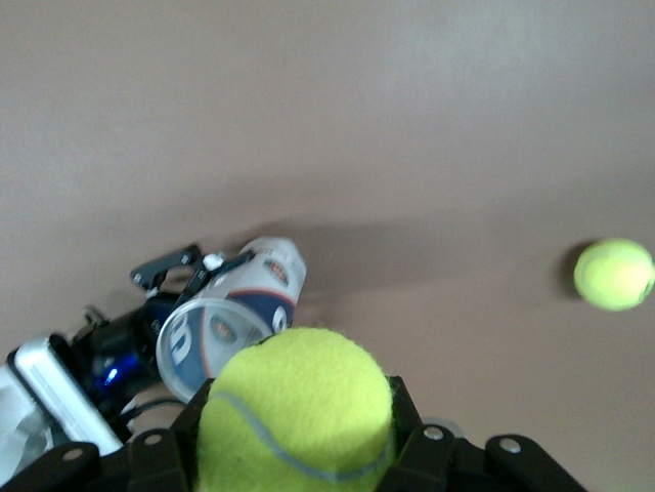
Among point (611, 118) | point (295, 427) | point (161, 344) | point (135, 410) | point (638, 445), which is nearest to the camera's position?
point (295, 427)

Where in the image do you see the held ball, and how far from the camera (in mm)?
[296, 409], 114 mm

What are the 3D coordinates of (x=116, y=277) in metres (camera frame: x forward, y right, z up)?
(0.460, -0.250, -0.035)

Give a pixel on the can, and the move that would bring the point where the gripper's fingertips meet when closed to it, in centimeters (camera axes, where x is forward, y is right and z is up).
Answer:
(229, 318), offset (10.0, -5.6, 1.3)

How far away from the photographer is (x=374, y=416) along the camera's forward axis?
11.6 cm

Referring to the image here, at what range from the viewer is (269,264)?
0.337 meters

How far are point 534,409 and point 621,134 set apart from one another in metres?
0.336

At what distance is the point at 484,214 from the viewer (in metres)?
0.425

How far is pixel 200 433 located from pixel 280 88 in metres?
0.349

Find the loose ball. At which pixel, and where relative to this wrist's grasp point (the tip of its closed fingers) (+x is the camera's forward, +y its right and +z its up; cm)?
(614, 274), offset (21.9, 28.8, 3.4)

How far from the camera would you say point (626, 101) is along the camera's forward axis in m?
0.387

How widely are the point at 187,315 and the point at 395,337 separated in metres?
0.276

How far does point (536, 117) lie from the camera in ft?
1.293

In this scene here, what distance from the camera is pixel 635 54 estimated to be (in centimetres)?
37.5

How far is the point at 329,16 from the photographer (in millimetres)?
375

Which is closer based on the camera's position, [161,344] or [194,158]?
[161,344]

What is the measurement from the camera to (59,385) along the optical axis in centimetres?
29.4

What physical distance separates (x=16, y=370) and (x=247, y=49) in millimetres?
335

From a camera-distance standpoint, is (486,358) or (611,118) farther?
(486,358)

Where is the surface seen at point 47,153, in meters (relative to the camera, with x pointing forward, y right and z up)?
(0.419, -0.302, 0.101)
